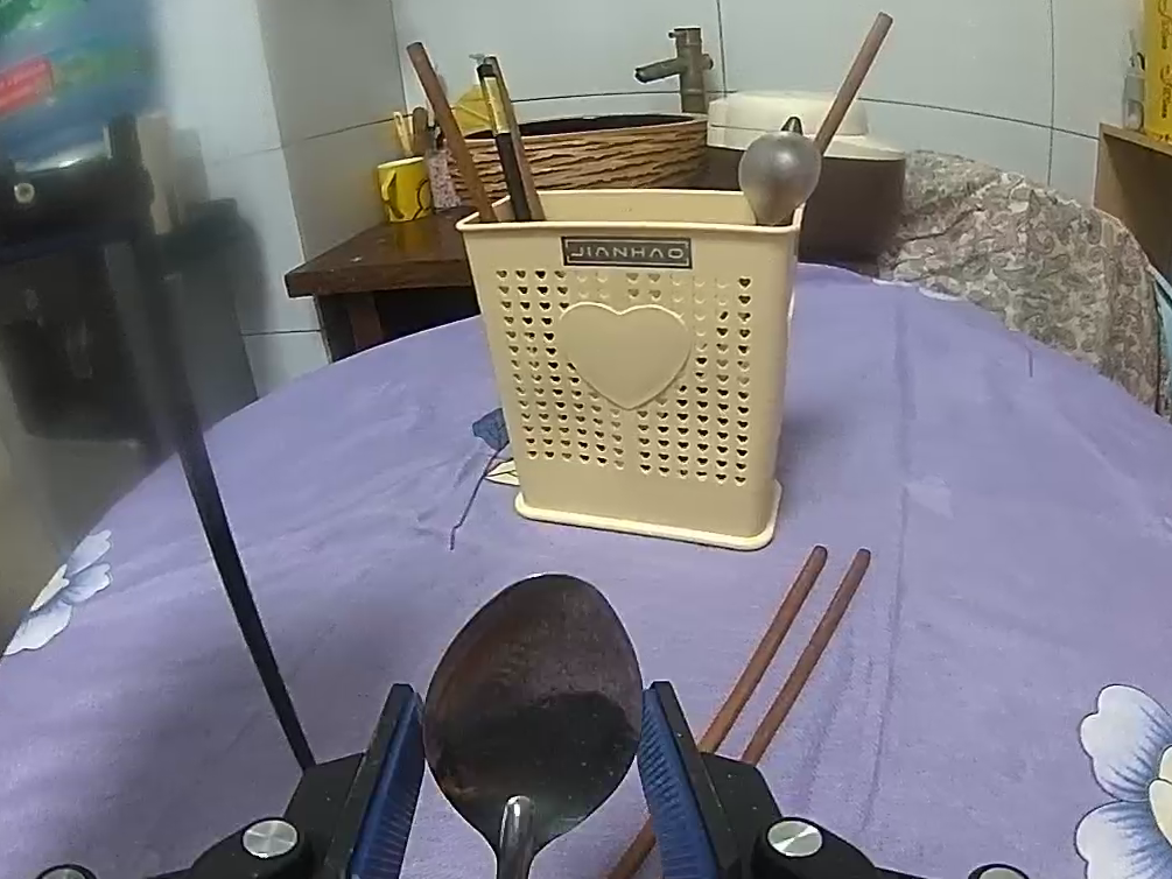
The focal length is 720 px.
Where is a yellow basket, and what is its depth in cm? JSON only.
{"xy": [636, 314], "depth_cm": 28.1}
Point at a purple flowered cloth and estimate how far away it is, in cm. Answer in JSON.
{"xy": [1083, 630], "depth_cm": 25.1}
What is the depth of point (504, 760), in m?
0.118
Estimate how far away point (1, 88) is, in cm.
66.5
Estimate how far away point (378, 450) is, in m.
0.448
